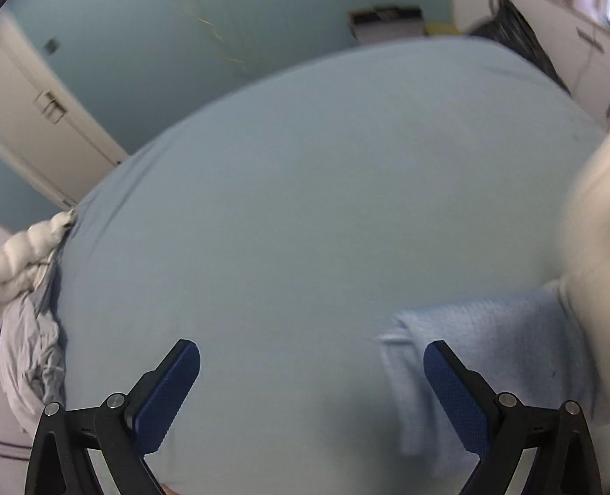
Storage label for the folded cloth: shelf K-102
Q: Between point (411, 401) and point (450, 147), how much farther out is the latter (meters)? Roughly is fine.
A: 0.13 metres
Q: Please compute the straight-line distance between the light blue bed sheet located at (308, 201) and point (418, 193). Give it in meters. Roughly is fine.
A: 0.16 metres
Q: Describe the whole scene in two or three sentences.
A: A bed with a pale blue-grey sheet fills most of the view, with a folded blue cloth lying on it at the lower right and a blurry cream-coloured shape beside it. Bunched pale fabric sits at the left edge, and a white door and a blue-green wall are in the background. Two black gripper fingers with blue pads show at the bottom.
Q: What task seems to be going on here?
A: Handling or folding a cloth on a bed
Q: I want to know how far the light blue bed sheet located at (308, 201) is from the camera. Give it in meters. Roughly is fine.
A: 0.40 metres
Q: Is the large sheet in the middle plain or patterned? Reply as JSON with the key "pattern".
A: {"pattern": "plain"}
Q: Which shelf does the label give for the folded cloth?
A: Shelf K-102
